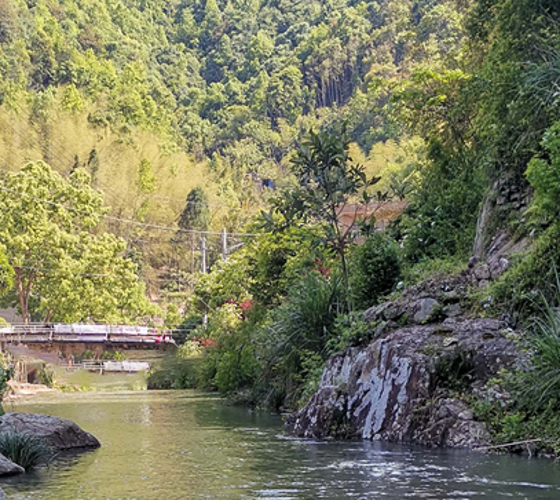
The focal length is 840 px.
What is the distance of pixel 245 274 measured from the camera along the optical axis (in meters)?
26.0

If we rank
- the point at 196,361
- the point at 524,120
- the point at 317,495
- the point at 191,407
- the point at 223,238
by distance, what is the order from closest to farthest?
the point at 317,495 < the point at 524,120 < the point at 191,407 < the point at 196,361 < the point at 223,238

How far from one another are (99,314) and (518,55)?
30143 mm

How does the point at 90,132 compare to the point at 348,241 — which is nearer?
the point at 348,241

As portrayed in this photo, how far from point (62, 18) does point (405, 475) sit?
256ft

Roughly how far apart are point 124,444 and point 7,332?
71.0 feet

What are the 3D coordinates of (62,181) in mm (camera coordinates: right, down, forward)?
(-11599, -3678, 44206)

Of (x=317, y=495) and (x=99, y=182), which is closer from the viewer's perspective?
(x=317, y=495)

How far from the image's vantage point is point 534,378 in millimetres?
8298

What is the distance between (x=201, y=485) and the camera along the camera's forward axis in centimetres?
693

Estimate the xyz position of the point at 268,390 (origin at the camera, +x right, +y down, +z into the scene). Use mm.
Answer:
(-228, 2717, 16363)

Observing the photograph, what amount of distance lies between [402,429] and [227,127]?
7165 cm

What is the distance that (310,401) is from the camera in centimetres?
1155

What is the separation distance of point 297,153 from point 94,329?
20.4 metres

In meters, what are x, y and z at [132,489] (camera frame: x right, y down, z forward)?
(-1.20, 1.96, 6.78)

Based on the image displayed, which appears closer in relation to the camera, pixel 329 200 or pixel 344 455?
pixel 344 455

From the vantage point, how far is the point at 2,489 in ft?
22.5

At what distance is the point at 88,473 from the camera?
7979mm

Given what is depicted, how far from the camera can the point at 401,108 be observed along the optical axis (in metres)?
19.4

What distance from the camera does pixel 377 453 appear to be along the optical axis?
875 centimetres

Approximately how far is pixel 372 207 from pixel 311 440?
64.1ft

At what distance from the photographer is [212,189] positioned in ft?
226

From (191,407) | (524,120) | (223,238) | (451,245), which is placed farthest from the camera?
(223,238)
